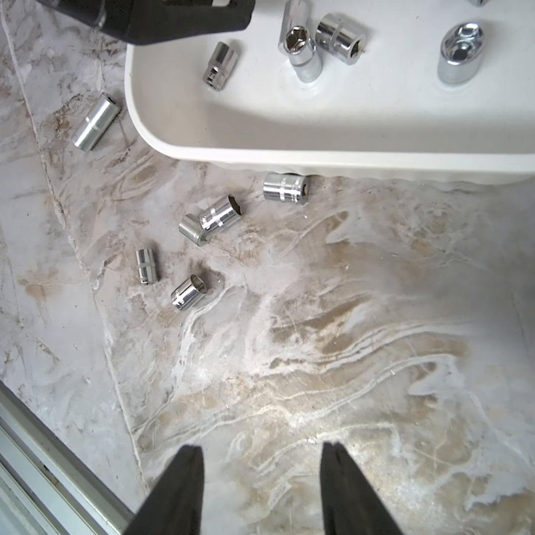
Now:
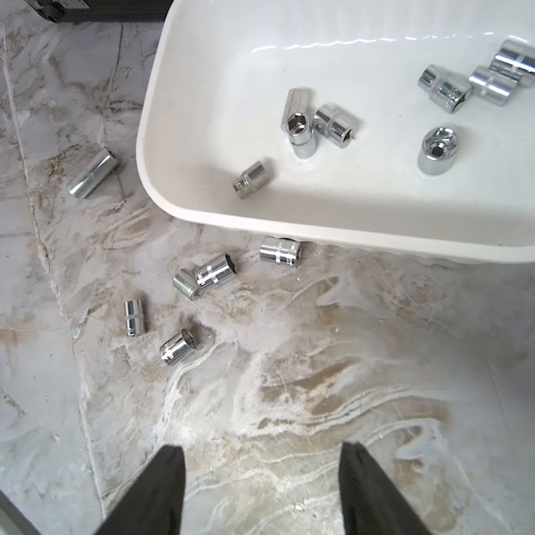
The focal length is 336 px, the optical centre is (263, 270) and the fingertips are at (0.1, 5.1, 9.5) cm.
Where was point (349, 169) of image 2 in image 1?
[358, 89]
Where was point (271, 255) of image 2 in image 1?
[275, 192]
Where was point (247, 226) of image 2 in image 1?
[245, 159]
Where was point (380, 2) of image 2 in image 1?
out of view
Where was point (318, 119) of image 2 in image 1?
[322, 33]
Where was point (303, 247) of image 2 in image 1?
[309, 182]
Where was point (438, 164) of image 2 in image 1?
[460, 70]
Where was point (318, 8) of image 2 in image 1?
out of view
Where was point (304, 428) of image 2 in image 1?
[315, 366]
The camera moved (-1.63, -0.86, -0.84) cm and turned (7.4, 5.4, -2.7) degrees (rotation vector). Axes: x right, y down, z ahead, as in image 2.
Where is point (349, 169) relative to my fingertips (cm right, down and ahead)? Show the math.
In image 1: (358, 89)
Lens distortion: small
Corrected for the turn = (358, 89) rotated by (-7.4, -5.4, 2.7) degrees = (327, 148)
Shift in x = 327 - 349 = -22 px
Pixels from centre = 327 - 263 = 64 px
Depth = (focal length * move right - pixels from centre * move ahead) / shift = (336 * (-1.63) - 64 * (-0.84)) / (-22) = (-547.68 - (-53.76)) / (-22) = -493.92 / (-22) = 22.5 cm
Right of the camera ~ 5.8 cm
Down from the camera ~ -6.3 cm
Offset = (right, down, depth) - fingertips = (5.8, -6.3, 22.5) - (0.1, 5.1, 9.5) = (5.7, -11.4, 13.0) cm
Between the fingers? no
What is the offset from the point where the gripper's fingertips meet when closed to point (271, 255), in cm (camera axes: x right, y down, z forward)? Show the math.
In image 1: (275, 192)
Lens distortion: small
Corrected for the turn = (275, 192) rotated by (-7.4, -5.4, 2.7) degrees = (246, 237)
Shift in x = 246 - 271 = -25 px
Pixels from centre = 246 - 263 = -17 px
Depth = (focal length * move right - pixels from centre * move ahead) / shift = (336 * (-1.63) - (-17) * (-0.84)) / (-25) = (-547.68 - 14.28) / (-25) = -561.96 / (-25) = 22.5 cm
Right of the camera = (x - centre x) * depth / focal length = (271 - 263) * 22.5 / 336 = 0.5 cm
Down from the camera = (y - centre y) * depth / focal length = (255 - 270) * 22.5 / 336 = -1.0 cm
Offset = (right, down, depth) - fingertips = (0.5, -1.0, 22.5) - (0.1, 5.1, 9.5) = (0.4, -6.1, 13.0) cm
Between the fingers? no
